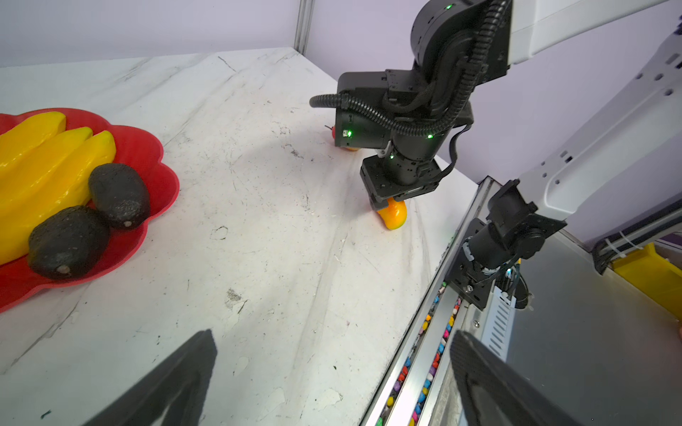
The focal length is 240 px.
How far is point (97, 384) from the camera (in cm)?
20.8
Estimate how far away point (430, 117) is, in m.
0.231
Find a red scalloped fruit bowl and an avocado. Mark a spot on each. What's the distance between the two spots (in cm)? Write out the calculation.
Red scalloped fruit bowl: at (138, 147), depth ≈ 32.1 cm
Avocado: at (119, 192), depth ≈ 25.2 cm
Offset across the image ≈ 7.2 cm
Depth offset = 32.1 - 25.2 = 6.9 cm
Distance = √(offset across the image² + depth offset²) = √(7.2² + 6.9²) = 10.0 cm
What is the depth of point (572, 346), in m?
0.396
